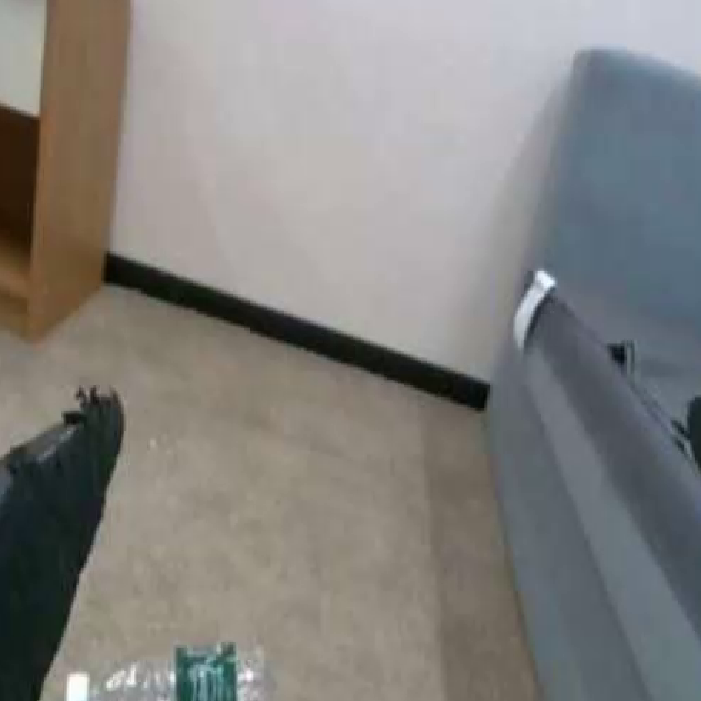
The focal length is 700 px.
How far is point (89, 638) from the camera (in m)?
0.692
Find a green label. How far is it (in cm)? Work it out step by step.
Location: (207, 674)
Edge pixels: (176, 693), (236, 691)
Apparent size = √((236 - 176)² + (693 - 691)²) = 60 px
True size ≈ 5.2 cm
Depth = focal length · true size / apparent size = 700 · 5.2 / 60 = 60.7 cm
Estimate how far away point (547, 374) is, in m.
0.934
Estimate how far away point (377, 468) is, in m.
1.142
